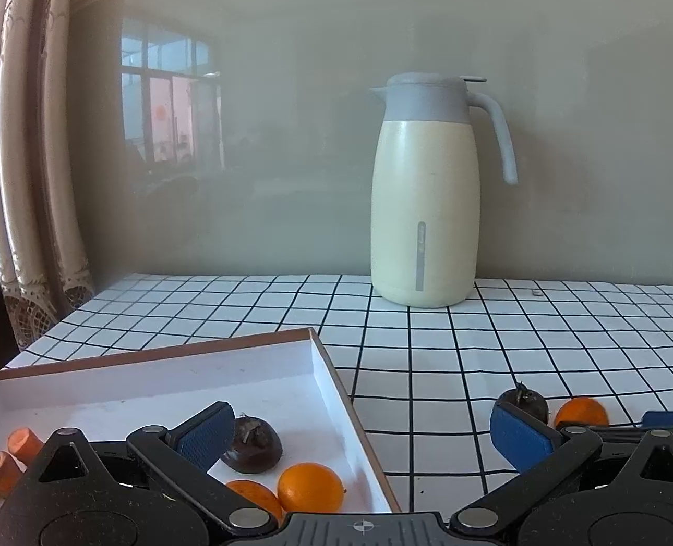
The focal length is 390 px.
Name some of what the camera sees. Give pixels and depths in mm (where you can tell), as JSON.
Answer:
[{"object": "curtain", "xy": [25, 161]}, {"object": "dark round fruit", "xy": [255, 447], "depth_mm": 221}]

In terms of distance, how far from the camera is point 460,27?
0.441m

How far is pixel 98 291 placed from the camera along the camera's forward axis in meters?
0.658

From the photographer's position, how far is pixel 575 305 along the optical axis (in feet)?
1.429

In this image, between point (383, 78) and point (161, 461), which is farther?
point (383, 78)

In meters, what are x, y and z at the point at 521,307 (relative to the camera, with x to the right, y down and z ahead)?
(0.227, 0.039, 0.441)

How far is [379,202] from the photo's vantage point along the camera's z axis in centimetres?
44.2

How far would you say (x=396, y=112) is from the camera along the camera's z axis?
406 millimetres

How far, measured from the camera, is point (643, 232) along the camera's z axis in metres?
0.479

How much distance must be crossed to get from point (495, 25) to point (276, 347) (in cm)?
50.2

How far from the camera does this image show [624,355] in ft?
1.059

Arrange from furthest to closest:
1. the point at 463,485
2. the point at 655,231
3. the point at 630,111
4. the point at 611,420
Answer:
the point at 655,231 > the point at 630,111 > the point at 611,420 > the point at 463,485

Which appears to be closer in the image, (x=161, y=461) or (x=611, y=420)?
(x=161, y=461)

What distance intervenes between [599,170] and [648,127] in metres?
0.125

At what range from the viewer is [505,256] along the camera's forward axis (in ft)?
1.752

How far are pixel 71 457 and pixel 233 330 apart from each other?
35.3 centimetres

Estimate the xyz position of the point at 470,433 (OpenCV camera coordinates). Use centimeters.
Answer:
(9.6, 11.6, 25.4)

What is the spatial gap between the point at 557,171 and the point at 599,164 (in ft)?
0.240
